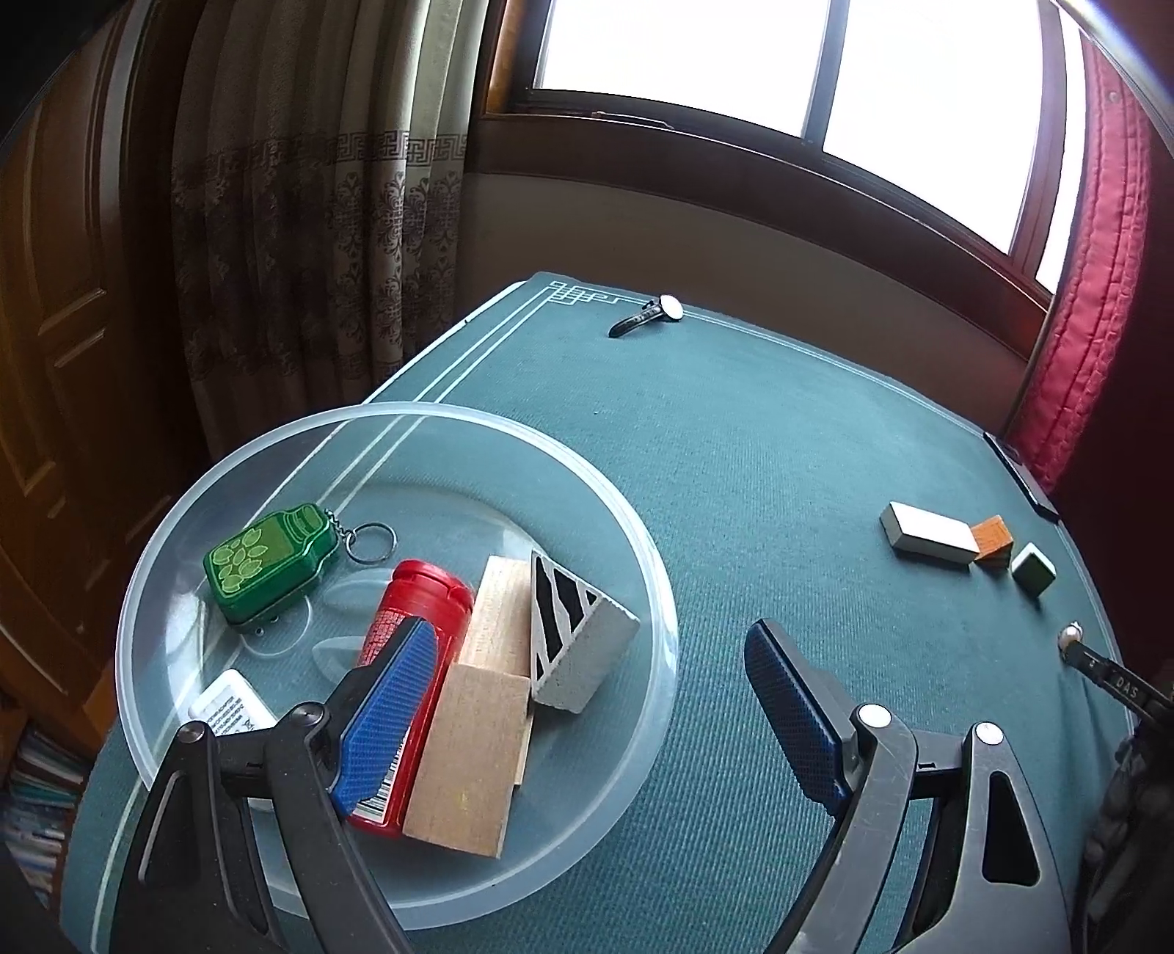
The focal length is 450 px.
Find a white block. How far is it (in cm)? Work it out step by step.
Position in the image: (580, 630)
Edge pixels: (531, 677), (589, 585)
Apparent span = sqrt((589 - 531)^2 + (677 - 585)^2) = 109 px
Actual span ≈ 3.6 cm
Depth = focal length * actual span / apparent span = 450 * 3.6 / 109 = 14.9 cm
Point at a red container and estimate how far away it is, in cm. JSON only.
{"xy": [425, 591], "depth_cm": 14.0}
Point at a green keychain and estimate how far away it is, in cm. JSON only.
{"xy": [258, 571], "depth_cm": 14.7}
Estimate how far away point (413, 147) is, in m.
0.51
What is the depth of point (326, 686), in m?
0.14
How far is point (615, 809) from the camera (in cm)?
10.3
